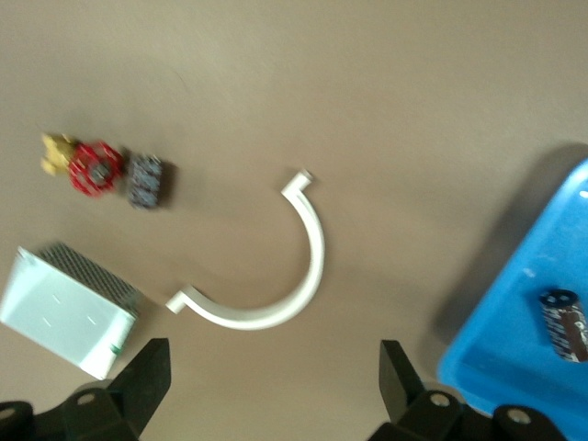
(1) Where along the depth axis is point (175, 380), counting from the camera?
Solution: Looks like 42.2 cm.
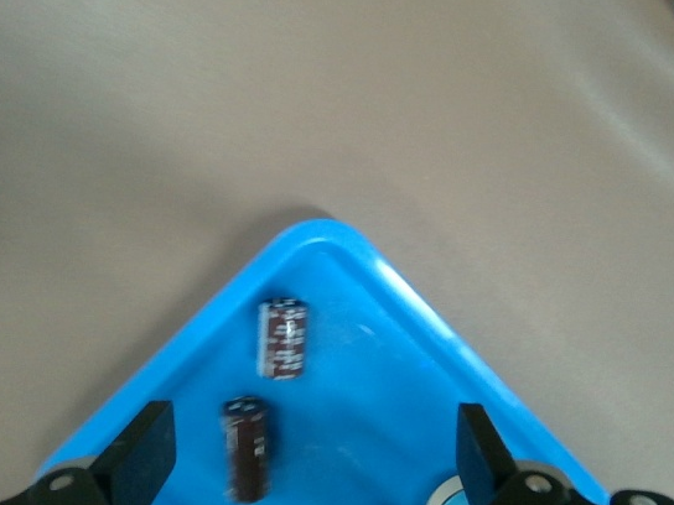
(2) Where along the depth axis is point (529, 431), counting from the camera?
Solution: Looks like 32.0 cm.
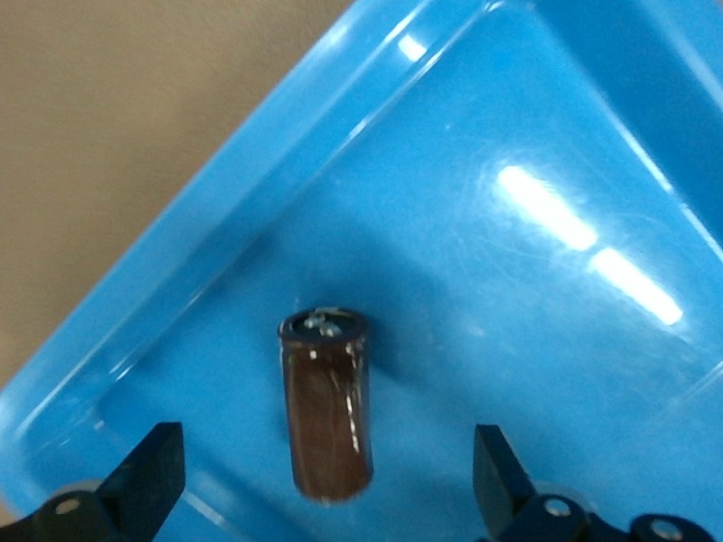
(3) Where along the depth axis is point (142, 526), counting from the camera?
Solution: Looks like 12.3 cm.
